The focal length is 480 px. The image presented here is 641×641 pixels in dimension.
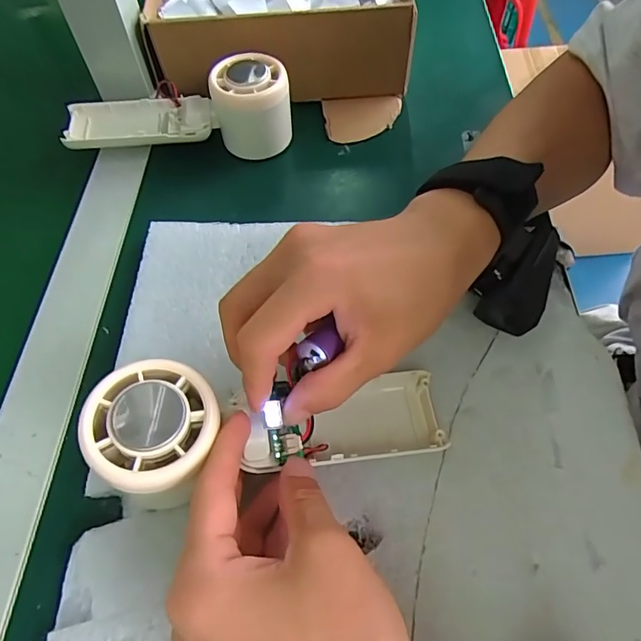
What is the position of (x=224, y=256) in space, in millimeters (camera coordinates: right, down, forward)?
(-62, -42, 308)

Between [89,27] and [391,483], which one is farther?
[89,27]

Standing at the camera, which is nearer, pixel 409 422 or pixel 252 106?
pixel 409 422

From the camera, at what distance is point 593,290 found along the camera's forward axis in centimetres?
120.9

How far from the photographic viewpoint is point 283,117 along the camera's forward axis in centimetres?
34.5

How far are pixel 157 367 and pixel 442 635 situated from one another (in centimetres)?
17.0

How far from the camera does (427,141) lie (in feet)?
1.270

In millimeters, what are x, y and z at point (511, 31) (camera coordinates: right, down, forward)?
(689, -1039, 1711)

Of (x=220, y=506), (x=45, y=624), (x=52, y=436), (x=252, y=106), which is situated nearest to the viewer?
(x=220, y=506)

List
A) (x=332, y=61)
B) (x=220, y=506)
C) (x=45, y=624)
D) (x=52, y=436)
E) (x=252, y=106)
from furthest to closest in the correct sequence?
(x=332, y=61)
(x=252, y=106)
(x=52, y=436)
(x=45, y=624)
(x=220, y=506)

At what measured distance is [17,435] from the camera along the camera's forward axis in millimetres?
260

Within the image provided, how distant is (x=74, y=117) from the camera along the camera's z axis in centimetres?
36.3

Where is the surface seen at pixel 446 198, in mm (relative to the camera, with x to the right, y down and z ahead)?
(64, -62, 241)

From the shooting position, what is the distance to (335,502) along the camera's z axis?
237mm

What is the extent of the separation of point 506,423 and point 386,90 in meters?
0.289

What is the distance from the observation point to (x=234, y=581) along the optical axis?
15.5 cm

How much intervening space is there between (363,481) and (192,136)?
0.271 m

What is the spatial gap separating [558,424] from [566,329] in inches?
2.41

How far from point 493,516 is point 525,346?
9.8cm

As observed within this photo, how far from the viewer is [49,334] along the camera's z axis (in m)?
0.294

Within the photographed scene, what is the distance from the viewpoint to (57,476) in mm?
253

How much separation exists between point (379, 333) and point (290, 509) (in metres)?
0.080

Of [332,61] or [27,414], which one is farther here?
[332,61]
